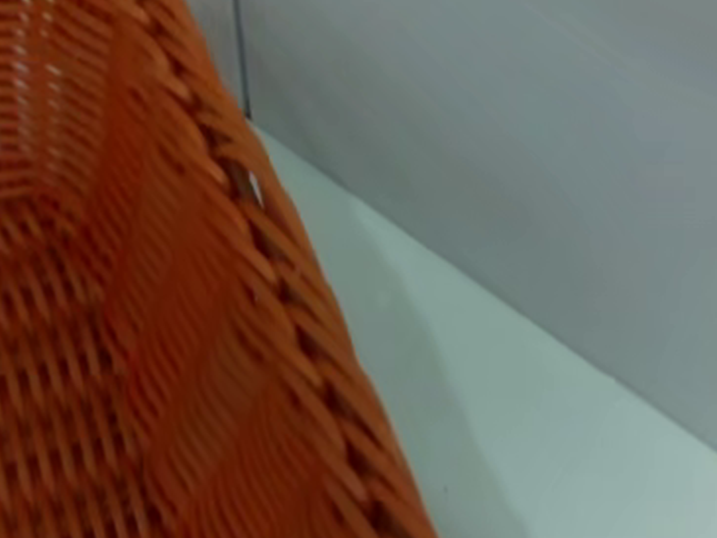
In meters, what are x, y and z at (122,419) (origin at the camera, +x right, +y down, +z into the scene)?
(-0.060, 0.038, 0.297)

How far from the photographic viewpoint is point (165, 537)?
0.936 feet

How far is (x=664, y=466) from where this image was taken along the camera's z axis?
0.310 meters

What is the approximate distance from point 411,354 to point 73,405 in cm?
9.2

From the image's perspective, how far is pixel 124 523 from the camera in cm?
28.7

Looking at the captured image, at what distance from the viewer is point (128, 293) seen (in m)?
0.303

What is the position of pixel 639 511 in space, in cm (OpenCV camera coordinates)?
(7.0, 6.1, 30.2)

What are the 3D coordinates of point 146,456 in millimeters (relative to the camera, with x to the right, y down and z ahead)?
(-53, 47, 291)

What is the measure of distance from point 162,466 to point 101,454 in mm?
20

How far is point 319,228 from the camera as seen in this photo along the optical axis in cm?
35.0

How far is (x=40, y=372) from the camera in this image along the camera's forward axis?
310mm

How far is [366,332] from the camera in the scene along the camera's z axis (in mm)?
330

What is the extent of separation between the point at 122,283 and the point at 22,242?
0.144 ft

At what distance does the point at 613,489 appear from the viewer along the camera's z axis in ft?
1.002

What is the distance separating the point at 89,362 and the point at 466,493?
0.105 meters

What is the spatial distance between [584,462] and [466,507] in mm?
33

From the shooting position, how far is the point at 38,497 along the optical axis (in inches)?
11.41

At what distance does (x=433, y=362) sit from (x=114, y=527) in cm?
9.7
